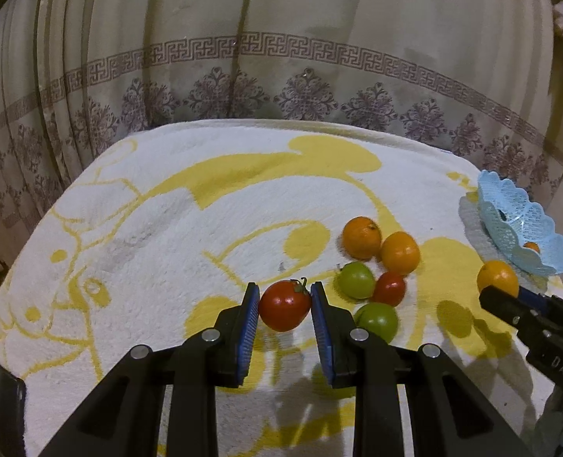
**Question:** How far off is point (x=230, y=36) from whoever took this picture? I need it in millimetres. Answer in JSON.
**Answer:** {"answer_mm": 355}

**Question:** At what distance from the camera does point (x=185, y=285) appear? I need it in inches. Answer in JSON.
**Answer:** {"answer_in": 7.0}

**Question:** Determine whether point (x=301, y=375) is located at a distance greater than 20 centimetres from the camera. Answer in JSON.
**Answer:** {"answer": false}

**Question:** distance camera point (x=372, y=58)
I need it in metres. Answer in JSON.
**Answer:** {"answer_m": 0.377}

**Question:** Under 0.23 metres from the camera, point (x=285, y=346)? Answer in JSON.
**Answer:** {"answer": true}

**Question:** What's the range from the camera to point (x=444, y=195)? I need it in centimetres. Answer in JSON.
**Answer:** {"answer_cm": 30.5}

